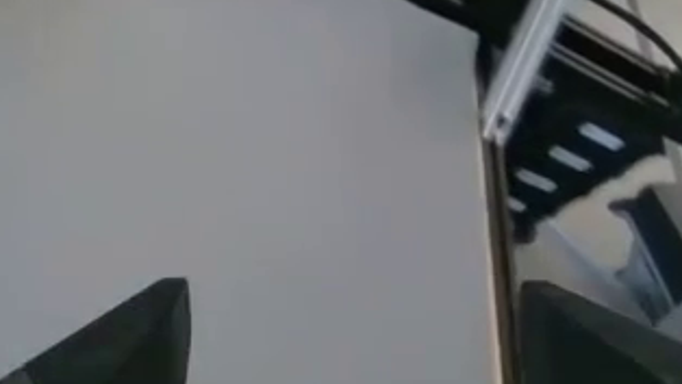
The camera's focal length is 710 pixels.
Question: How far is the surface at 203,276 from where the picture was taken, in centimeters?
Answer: 34.3 cm

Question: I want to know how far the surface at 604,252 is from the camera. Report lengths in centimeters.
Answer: 177.3 cm

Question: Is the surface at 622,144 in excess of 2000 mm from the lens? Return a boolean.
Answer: false

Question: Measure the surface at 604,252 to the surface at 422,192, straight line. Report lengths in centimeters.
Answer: 145.0 cm

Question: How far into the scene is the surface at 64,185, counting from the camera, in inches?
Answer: 12.8 in

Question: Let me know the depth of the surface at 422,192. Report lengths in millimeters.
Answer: 458 mm

